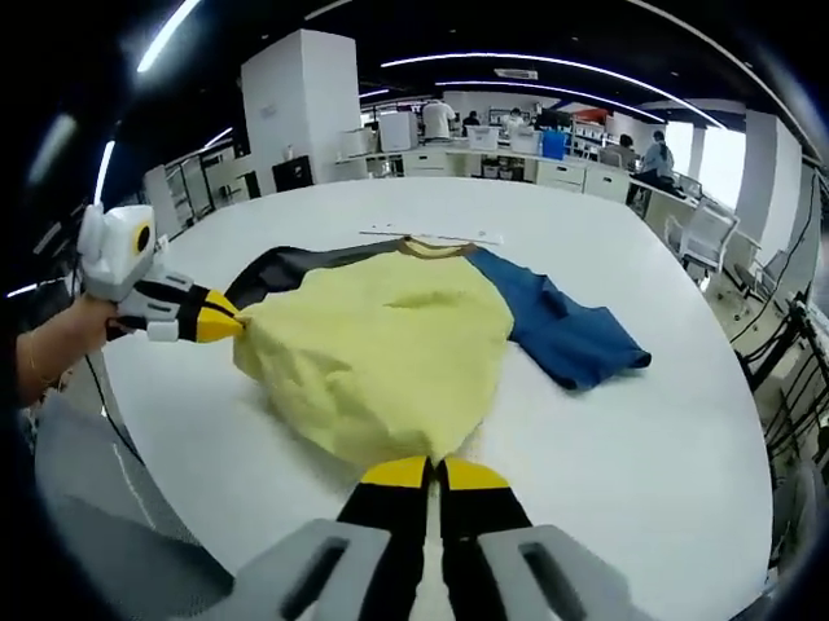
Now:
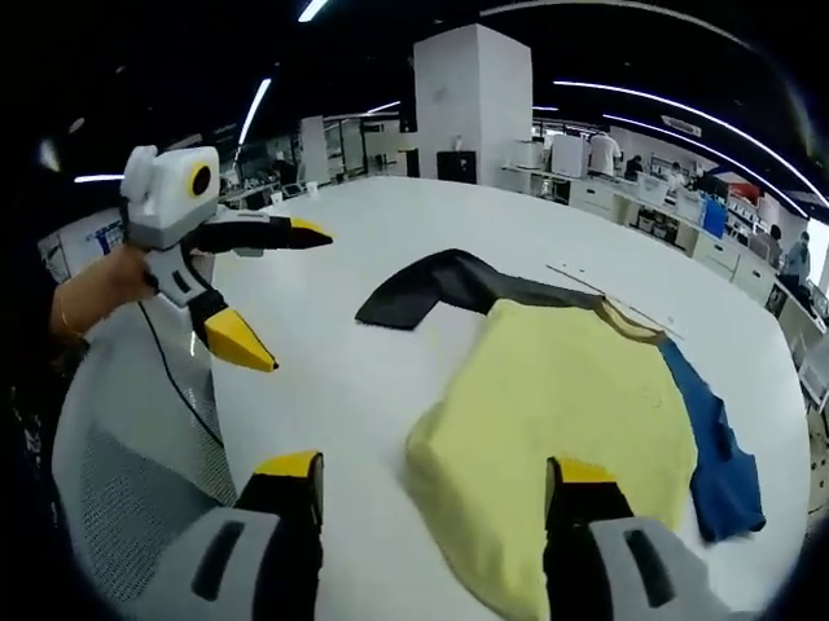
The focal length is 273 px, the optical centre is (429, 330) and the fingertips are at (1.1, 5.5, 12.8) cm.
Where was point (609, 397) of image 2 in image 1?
[412, 307]
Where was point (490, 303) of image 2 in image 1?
[302, 277]
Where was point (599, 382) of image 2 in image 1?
[401, 300]
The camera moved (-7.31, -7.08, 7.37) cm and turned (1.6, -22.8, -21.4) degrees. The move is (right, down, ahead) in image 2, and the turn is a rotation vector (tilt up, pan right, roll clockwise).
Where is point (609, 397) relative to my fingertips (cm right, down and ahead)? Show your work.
Match in image 1: (412, 307)
Lens distortion: too large to triangulate
Estimated depth ≈ 23.6 cm
Right of the camera ≈ 18.9 cm
Down from the camera ≈ 7.0 cm
Offset = (right, down, depth) − fingertips = (18.9, 7.0, 23.6) − (1.1, 5.5, 12.8) = (17.8, 1.5, 10.8) cm
Between the fingers? no
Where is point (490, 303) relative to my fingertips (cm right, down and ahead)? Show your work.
Match in image 1: (302, 277)
Lens distortion: too large to triangulate
Estimated depth ≈ 36.1 cm
Right of the camera ≈ 8.2 cm
Down from the camera ≈ -3.7 cm
Offset = (right, down, depth) − fingertips = (8.2, -3.7, 36.1) − (1.1, 5.5, 12.8) = (7.1, -9.2, 23.3) cm
Between the fingers? no
